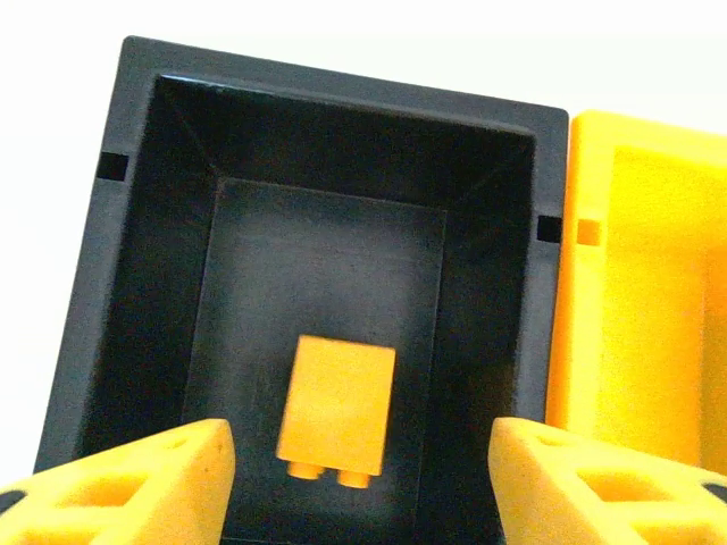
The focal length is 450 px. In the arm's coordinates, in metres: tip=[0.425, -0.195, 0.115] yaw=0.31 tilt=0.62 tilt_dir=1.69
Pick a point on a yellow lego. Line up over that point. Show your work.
Yellow lego: pixel (337, 414)
Going straight down, the gripper lands at: (337, 404)
Error right in the image ≈ 0.000 m
Error up in the image ≈ -0.003 m
Image right, in the arm's axes = (cos(yaw), sin(yaw)) = (cos(0.31), sin(0.31)) = (0.952, 0.305)
Image up, in the arm's axes = (-sin(yaw), cos(yaw)) = (-0.305, 0.952)
Move = error right × image right + error up × image up = 0.000 × (0.952, 0.305) + (-0.003) × (-0.305, 0.952) = (0.001, -0.003) m
Target = tip + move = (0.425, -0.195) + (0.001, -0.003) = (0.426, -0.198) m
Distance to move = √(0.001² + (-0.003)²) = 0.003 m
Lined up before moving (within 0.02 m)? 0.003 < 0.02, so yes
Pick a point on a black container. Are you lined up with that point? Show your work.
Black container: pixel (138, 285)
Going straight down, the gripper lands at: (337, 404)
Error right in the image ≈ -0.056 m
Error up in the image ≈ 0.037 m
Image right, in the arm's axes = (cos(yaw), sin(yaw)) = (cos(0.31), sin(0.31)) = (0.952, 0.305)
Image up, in the arm's axes = (-sin(yaw), cos(yaw)) = (-0.305, 0.952)
Move = error right × image right + error up × image up = -0.056 × (0.952, 0.305) + 0.037 × (-0.305, 0.952) = (-0.065, 0.018) m
Target = tip + move = (0.425, -0.195) + (-0.065, 0.018) = (0.360, -0.177) m
Distance to move = √((-0.065)² + 0.018²) = 0.067 m
Lined up (within 0.02 m)? 0.067 ≥ 0.02, so no
